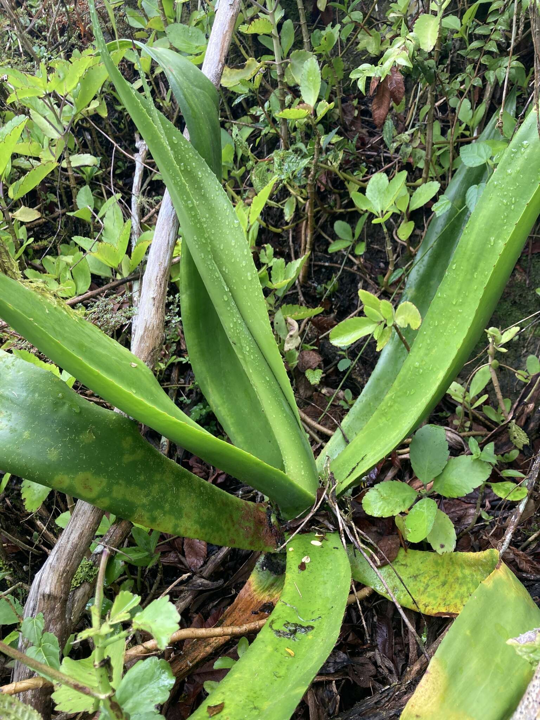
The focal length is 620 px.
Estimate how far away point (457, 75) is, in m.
1.290
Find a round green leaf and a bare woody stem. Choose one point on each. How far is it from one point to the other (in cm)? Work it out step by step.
Round green leaf: pixel (461, 476), depth ~ 88.7 cm
Bare woody stem: pixel (430, 111), depth ~ 122.5 cm
Offset across the image ~ 65.8 cm
Depth offset = 122.5 - 88.7 = 33.8 cm
Straight-line distance = sqrt(offset across the image**2 + depth offset**2) = sqrt(65.8**2 + 33.8**2) = 74.0 cm
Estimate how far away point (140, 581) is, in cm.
103.8
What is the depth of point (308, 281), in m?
1.461
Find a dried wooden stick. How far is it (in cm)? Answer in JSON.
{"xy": [194, 636], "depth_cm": 80.2}
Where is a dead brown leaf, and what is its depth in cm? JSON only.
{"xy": [381, 103], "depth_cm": 122.3}
